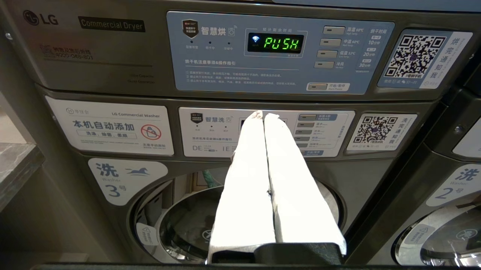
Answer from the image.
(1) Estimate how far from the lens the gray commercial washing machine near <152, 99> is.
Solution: 368 millimeters
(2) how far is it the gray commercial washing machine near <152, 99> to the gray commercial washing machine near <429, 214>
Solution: 716 millimeters
